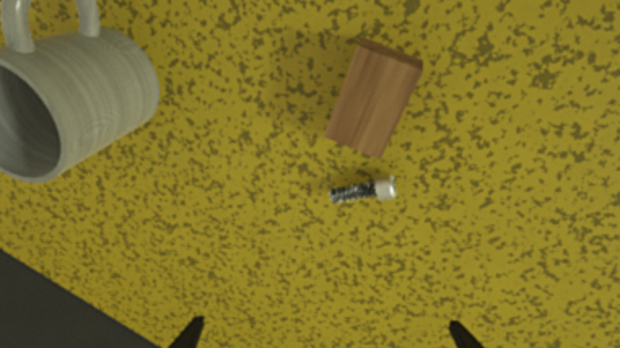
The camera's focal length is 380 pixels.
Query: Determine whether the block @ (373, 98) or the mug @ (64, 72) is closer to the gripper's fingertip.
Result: That would be the block.
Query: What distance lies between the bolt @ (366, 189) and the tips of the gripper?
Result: 3.9 inches from the fingertips.
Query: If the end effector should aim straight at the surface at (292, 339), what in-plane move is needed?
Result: Roughly 0.8 inches to the left and 5.8 inches down.
